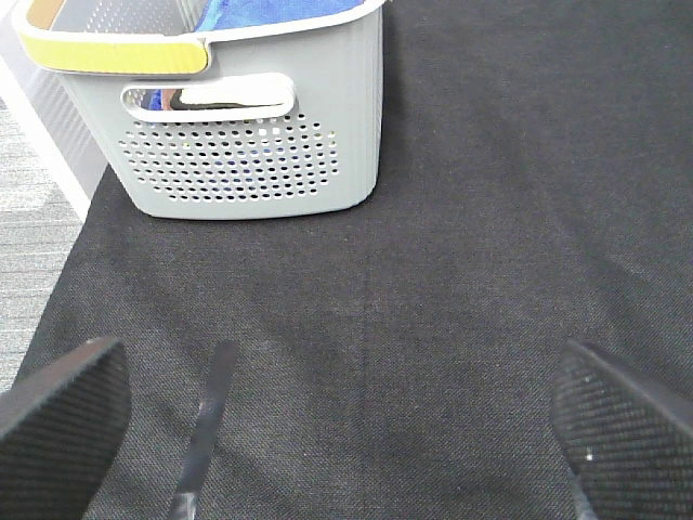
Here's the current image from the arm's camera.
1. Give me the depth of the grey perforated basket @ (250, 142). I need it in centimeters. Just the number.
40.8
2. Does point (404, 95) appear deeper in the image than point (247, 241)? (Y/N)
Y
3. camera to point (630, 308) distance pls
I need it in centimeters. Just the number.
40.0
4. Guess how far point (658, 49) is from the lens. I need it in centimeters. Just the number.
60.1
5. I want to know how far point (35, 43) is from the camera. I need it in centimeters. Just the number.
34.5
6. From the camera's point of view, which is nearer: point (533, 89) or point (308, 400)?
point (308, 400)
